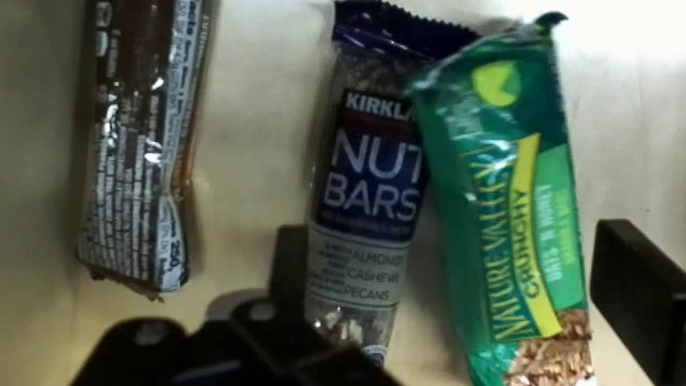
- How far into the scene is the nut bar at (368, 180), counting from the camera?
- Its depth is about 21.4 cm.
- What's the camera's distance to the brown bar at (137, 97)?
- The brown bar at (137, 97) sits about 20.6 cm away.
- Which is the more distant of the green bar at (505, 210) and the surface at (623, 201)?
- the surface at (623, 201)
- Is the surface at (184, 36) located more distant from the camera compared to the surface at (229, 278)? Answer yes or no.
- no
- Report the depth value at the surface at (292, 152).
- Depth: 23.7 cm.
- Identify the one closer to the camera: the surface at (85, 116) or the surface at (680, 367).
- The surface at (680, 367) is closest.
